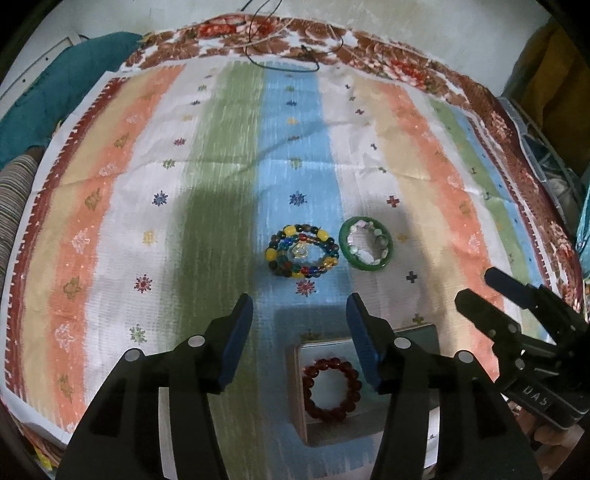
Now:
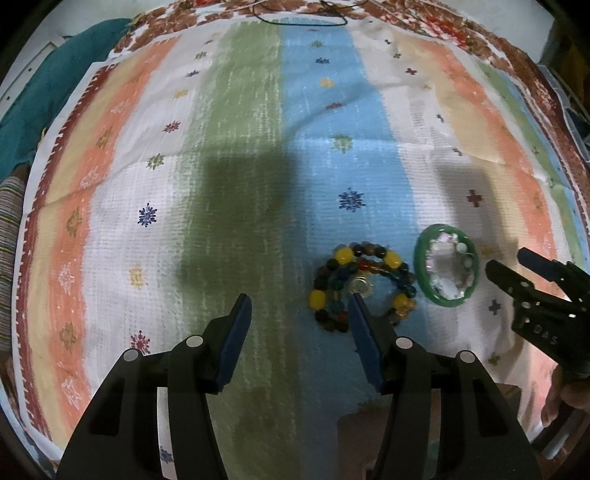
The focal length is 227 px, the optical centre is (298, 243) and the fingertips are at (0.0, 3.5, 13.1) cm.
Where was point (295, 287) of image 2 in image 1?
[257, 246]
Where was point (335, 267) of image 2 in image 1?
[283, 236]
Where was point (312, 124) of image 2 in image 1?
[277, 150]
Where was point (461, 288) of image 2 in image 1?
[376, 258]
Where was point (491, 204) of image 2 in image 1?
[409, 206]
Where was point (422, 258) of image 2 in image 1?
[345, 236]
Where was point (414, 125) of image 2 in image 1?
[350, 152]
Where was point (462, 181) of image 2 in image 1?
[384, 190]
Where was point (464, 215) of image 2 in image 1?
[382, 211]
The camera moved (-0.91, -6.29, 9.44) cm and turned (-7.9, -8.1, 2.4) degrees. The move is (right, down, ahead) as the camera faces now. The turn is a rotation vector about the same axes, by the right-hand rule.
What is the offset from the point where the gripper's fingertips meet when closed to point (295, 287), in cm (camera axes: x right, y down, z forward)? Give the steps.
In image 1: (257, 246)
Lens distortion: small
Without the rotation = (257, 246) rotated by (7.9, 8.1, -2.4) degrees = (289, 216)
Shift in y = 216 - 287 = -71 px
Pixels from centre = 216 - 243 = -27 px
Depth = (focal length · move down - pixels from centre · move ahead) / shift = (227 · (-6.29) - (-27) · 9.44) / (-71) = (-1427.83 - (-254.88)) / (-71) = -1172.95 / (-71) = 16.5 cm
Right of the camera = (x - centre x) · depth / focal length = (295 - 298) · 16.5 / 227 = -0.2 cm
Down from the camera = (y - centre y) · depth / focal length = (287 - 243) · 16.5 / 227 = 3.2 cm
From the fingertips = (right, down, depth) - fingertips = (-0.2, 3.2, 16.5) - (0.0, 3.5, 13.1) = (-0.2, -0.3, 3.4) cm
Would the fingertips close on that exact spot? no
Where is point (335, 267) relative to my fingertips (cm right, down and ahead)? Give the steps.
In image 1: (283, 236)
Lens distortion: small
Without the rotation = (283, 236) rotated by (7.9, 8.1, -2.4) degrees = (314, 204)
Shift in y = 204 - 267 = -63 px
Pixels from centre = 204 - 243 = -39 px
Depth = (focal length · move down - pixels from centre · move ahead) / shift = (227 · (-6.29) - (-39) · 9.44) / (-63) = (-1427.83 - (-368.16)) / (-63) = -1059.67 / (-63) = 16.8 cm
Right of the camera = (x - centre x) · depth / focal length = (335 - 298) · 16.8 / 227 = 2.7 cm
Down from the camera = (y - centre y) · depth / focal length = (267 - 243) · 16.8 / 227 = 1.8 cm
From the fingertips = (right, down, depth) - fingertips = (2.7, 1.8, 16.8) - (0.0, 3.5, 13.1) = (2.7, -1.7, 3.7) cm
Would the fingertips close on that exact spot? no
